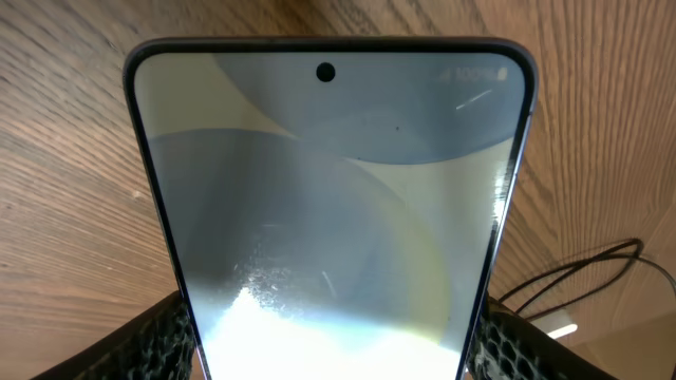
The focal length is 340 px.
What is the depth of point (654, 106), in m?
0.21
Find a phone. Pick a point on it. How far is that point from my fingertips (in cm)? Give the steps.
Where the fingertips would meet: pixel (335, 312), depth ~ 9.5 cm
Phone: pixel (332, 147), depth ~ 6.9 cm
Ahead = object depth - fingertip depth = 6.9 - 9.5 = -2.6 cm
Right of the fingertips ~ 0.0 cm
Down from the fingertips ~ -4.2 cm
Straight-line distance = sqrt(ahead**2 + right**2 + down**2) = sqrt((-2.6)**2 + 0.0**2 + (-4.2)**2) = 4.9 cm
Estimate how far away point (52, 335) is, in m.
0.25
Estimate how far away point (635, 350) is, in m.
0.76
